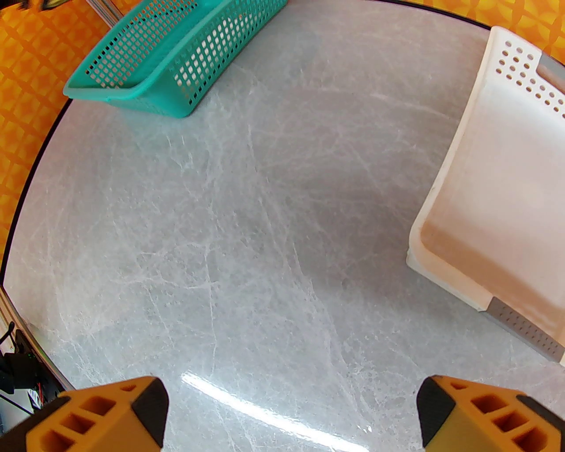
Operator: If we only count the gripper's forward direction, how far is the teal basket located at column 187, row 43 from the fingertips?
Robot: 9.4 inches.
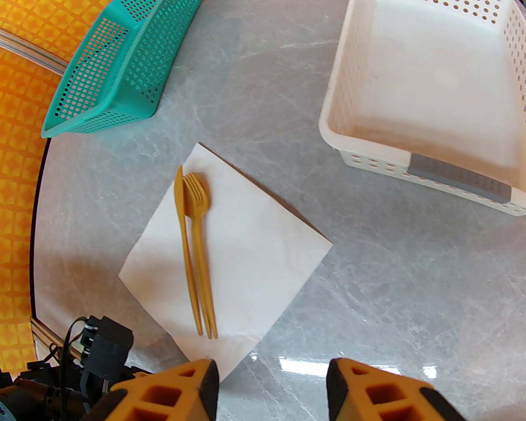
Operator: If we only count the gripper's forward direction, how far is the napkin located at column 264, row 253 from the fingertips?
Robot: 6.7 inches.
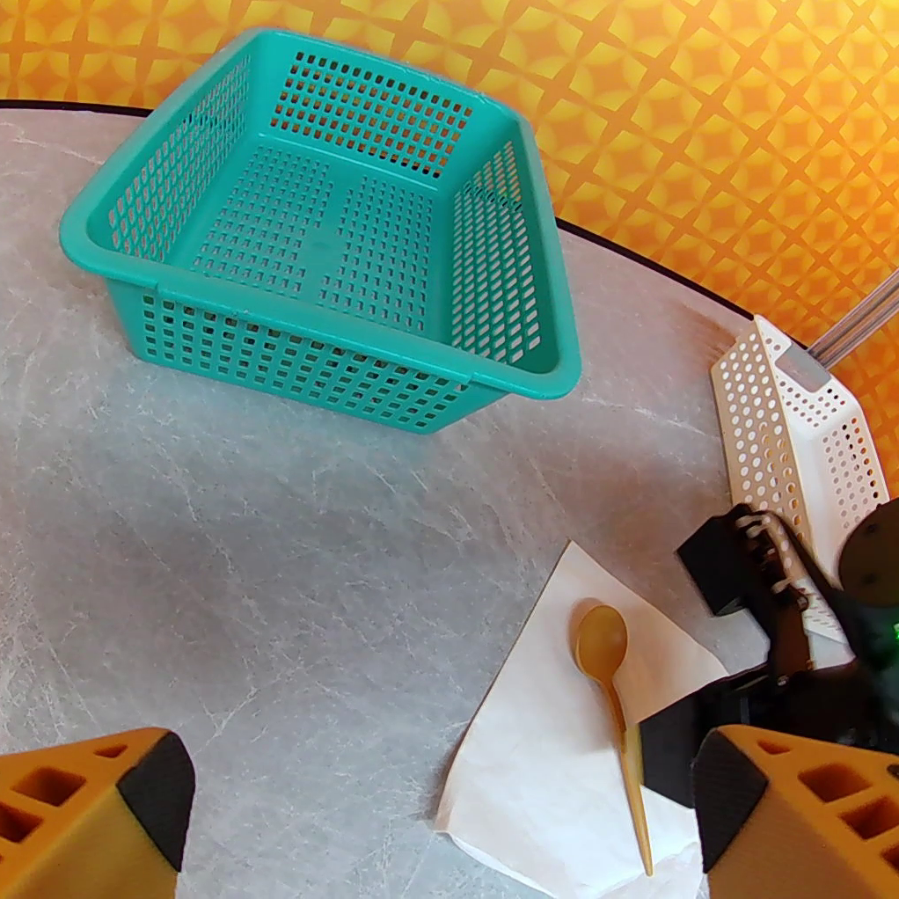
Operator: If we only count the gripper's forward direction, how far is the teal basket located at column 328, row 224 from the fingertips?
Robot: 15.9 inches.
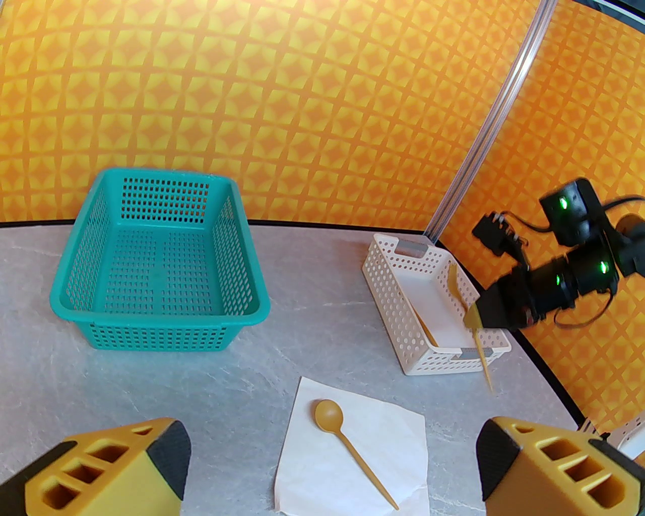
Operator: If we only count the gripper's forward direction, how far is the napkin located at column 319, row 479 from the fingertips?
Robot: 5.0 inches.
